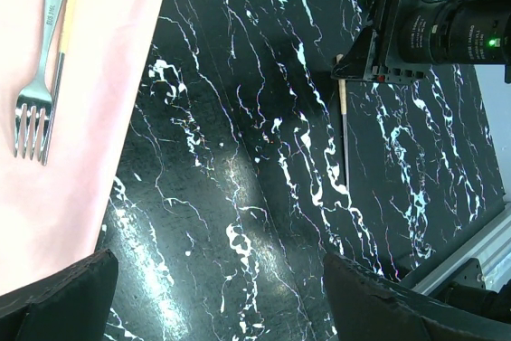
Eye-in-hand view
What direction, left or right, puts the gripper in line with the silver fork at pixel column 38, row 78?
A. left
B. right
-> A
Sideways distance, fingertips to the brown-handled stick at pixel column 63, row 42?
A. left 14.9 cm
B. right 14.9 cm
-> A
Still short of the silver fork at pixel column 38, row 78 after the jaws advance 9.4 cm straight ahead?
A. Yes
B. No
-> A
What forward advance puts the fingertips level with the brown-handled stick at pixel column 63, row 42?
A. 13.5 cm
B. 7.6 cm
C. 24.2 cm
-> C
